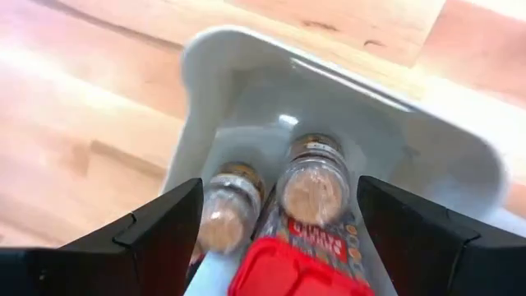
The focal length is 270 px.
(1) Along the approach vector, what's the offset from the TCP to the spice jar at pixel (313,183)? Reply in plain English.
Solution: Approx. 0.023 m.
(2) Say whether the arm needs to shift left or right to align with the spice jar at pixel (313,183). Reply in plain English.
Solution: The spice jar at pixel (313,183)? right.
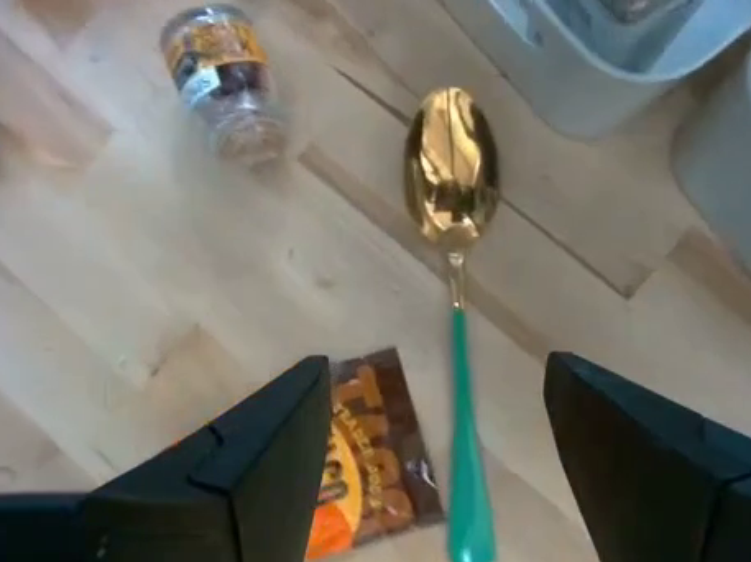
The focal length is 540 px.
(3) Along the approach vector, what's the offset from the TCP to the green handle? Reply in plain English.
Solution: Approx. 0.082 m.
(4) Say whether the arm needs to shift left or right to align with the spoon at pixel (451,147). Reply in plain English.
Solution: The spoon at pixel (451,147)? right.
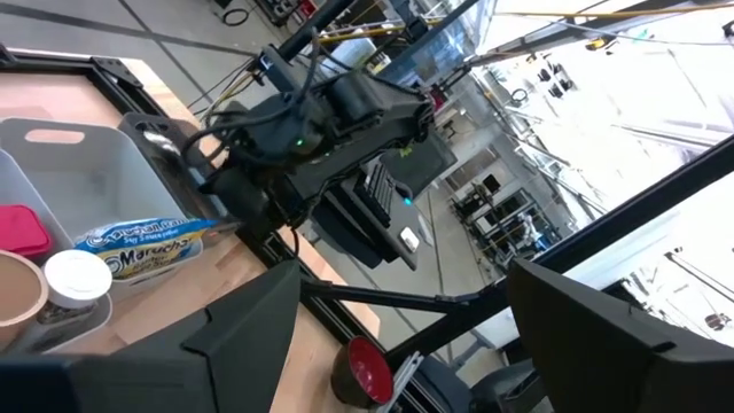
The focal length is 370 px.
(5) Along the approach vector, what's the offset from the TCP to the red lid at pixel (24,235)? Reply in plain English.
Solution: Approx. 0.169 m.
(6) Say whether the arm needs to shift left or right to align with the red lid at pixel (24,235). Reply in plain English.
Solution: The red lid at pixel (24,235)? left.
